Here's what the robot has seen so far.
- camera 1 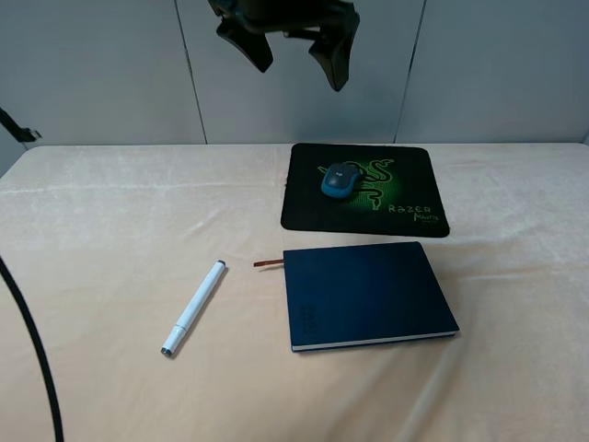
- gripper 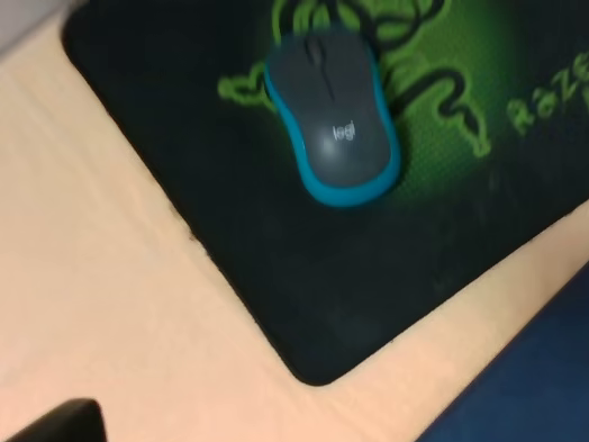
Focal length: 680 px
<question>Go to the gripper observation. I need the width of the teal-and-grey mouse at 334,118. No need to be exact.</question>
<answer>Approx. 5 cm.</answer>
